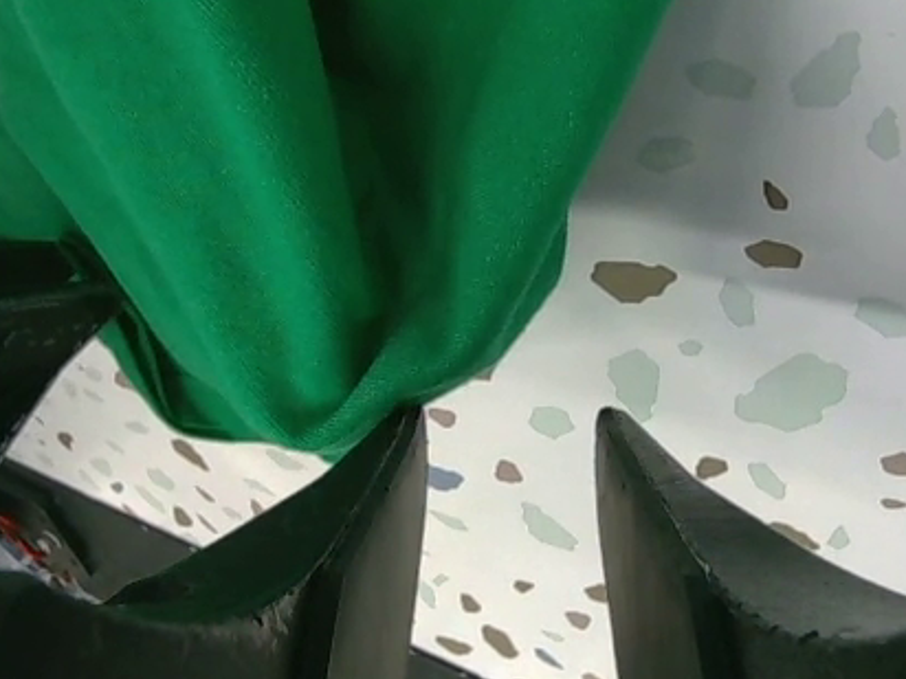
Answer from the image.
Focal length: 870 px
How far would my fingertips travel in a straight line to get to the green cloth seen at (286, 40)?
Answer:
0.071 metres
